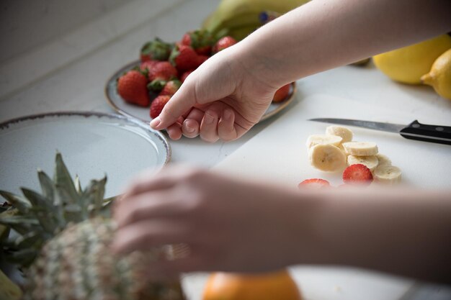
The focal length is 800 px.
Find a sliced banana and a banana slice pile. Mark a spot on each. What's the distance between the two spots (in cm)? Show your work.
Sliced banana: pixel (327, 157), depth: about 69.8 cm
Banana slice pile: pixel (349, 155), depth: about 71.2 cm
Gap across the image: about 2.2 cm
Depth gap = 71.2 - 69.8 = 1.4 cm
Distance = sqrt(gap across the image^2 + depth gap^2) = sqrt(2.2^2 + 1.4^2) = 2.6 cm
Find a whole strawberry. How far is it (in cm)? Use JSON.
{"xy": [133, 88], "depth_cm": 81.3}
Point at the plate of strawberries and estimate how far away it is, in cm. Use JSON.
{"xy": [170, 75], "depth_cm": 83.2}
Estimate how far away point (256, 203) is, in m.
0.49
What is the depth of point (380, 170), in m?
0.70
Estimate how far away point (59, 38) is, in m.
0.92
